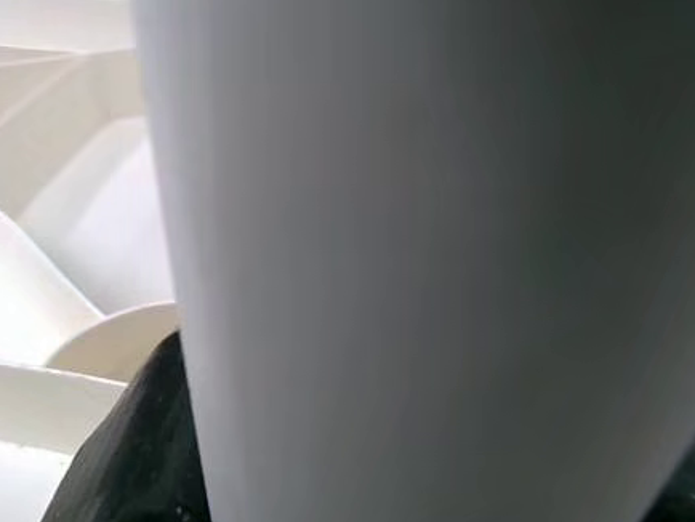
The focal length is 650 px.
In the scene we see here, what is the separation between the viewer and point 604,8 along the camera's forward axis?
0.038 meters

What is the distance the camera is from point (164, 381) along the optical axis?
0.222 ft

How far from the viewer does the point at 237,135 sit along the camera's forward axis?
0.047 meters

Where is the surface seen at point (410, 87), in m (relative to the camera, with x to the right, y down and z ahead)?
(0.004, -0.011, 0.041)

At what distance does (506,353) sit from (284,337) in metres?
0.018

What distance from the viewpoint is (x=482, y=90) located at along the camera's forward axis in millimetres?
41

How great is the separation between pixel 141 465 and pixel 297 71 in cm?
3.8

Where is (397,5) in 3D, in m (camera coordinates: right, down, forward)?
(0.003, -0.016, 0.039)

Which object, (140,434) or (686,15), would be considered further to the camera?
(140,434)

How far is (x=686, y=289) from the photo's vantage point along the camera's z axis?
50 millimetres

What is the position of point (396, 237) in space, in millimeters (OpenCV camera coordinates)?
(3, -2, 46)

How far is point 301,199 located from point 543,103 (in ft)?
0.058

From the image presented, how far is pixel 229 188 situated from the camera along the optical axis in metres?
0.049

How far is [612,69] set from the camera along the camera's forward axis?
0.040 meters

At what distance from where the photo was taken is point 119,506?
55 mm

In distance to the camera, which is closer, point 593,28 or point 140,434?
point 593,28

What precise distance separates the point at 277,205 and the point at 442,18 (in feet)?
0.058

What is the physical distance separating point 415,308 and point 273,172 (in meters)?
0.015

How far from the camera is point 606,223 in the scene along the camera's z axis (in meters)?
0.045
